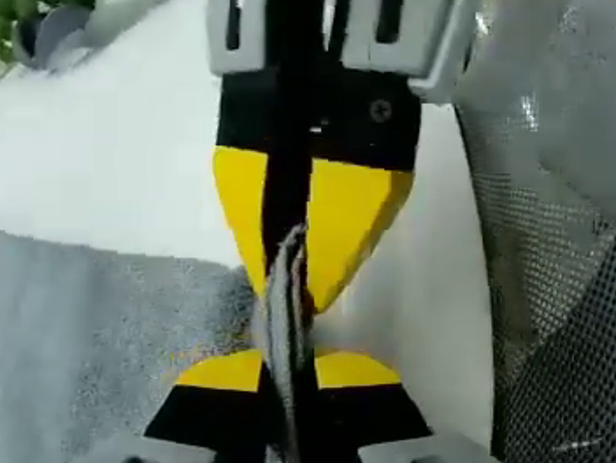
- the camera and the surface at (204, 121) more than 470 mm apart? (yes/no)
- No
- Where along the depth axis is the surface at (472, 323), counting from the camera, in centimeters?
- 14.4 cm
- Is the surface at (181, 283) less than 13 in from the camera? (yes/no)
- Yes
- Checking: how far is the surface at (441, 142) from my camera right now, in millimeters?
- 211 mm
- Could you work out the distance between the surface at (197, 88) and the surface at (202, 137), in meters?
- 0.075 m
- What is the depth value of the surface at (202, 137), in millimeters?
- 244 mm
